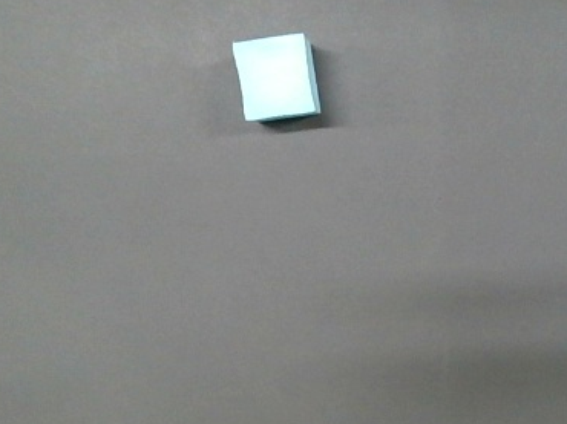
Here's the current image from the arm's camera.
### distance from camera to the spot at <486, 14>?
Approximately 51 centimeters.

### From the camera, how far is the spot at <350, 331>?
Approximately 56 centimeters.

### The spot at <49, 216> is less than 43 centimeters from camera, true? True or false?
False.

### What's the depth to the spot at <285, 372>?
Approximately 58 centimeters.

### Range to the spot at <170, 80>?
Approximately 56 centimeters.

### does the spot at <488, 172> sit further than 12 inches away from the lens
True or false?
True.

